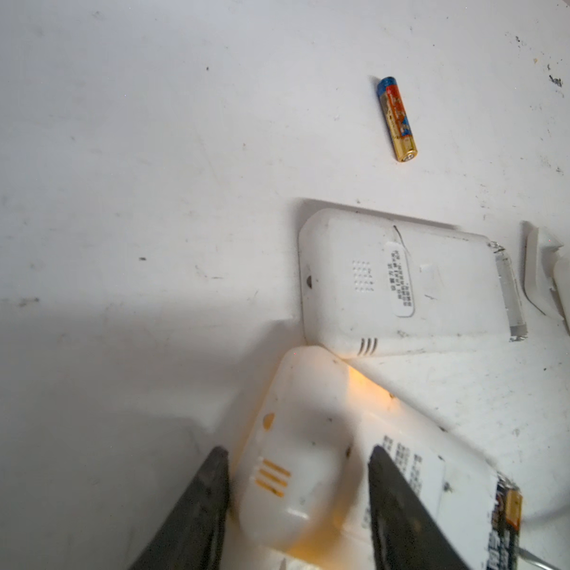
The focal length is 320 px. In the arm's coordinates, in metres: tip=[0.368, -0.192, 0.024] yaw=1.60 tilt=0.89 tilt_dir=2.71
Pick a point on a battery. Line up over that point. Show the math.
Battery: pixel (390, 96)
Where the gripper would land: (295, 463)
Gap right in the image ≈ 0.058 m
Gap up in the image ≈ 0.154 m
Image right, in the arm's axes = (cos(yaw), sin(yaw)) = (cos(1.60), sin(1.60)) = (-0.029, 1.000)
Image up, in the arm's axes = (-sin(yaw), cos(yaw)) = (-1.000, -0.029)
Move = gap right × image right + gap up × image up = 0.058 × (-0.029, 1.000) + 0.154 × (-1.000, -0.029) = (-0.156, 0.054) m
New position = tip + move = (0.368, -0.192) + (-0.156, 0.054) = (0.212, -0.138) m
Length of the move = √((-0.156)² + 0.054²) = 0.165 m
Lined up to begin with (within 0.02 m)? 0.165 ≥ 0.02, so no
